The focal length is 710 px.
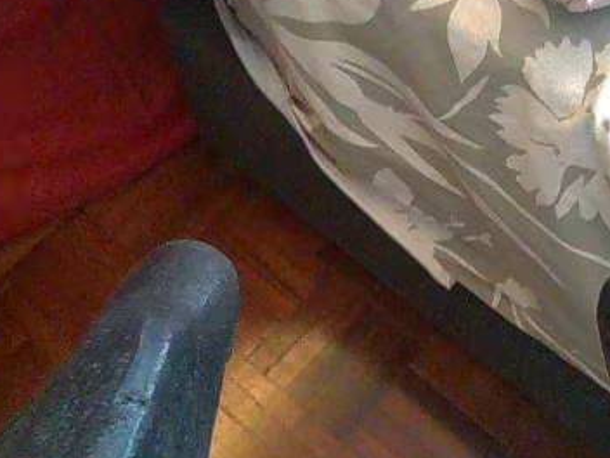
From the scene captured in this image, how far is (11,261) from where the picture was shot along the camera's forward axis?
76.1 cm

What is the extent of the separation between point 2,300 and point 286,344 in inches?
11.77

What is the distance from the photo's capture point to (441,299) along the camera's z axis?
0.59 m

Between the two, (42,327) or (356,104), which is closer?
(356,104)

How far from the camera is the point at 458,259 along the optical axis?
0.50 metres

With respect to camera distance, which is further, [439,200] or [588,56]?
[439,200]

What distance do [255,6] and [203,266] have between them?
399mm

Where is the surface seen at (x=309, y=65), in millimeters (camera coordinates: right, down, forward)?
(4, -106, 458)

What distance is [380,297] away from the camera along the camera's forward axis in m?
0.71

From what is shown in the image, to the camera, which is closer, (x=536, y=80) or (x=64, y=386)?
(x=64, y=386)

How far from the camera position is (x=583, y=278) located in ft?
1.31

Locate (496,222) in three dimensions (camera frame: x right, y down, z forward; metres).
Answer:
(0.121, -0.003, 0.428)

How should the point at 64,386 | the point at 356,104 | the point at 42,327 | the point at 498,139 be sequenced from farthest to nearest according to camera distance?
the point at 42,327 → the point at 356,104 → the point at 498,139 → the point at 64,386

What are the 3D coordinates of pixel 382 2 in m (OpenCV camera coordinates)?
(0.043, -0.123, 0.380)

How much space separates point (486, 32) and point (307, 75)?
0.15 metres

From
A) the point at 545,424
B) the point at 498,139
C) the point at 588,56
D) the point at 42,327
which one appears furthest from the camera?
the point at 42,327

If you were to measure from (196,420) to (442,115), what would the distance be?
0.34 meters

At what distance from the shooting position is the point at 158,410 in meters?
0.07

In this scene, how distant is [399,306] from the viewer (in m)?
0.71

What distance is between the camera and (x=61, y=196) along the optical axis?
2.384ft

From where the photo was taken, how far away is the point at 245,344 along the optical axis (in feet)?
2.32

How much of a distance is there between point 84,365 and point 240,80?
1.703 ft

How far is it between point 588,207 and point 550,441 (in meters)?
0.36
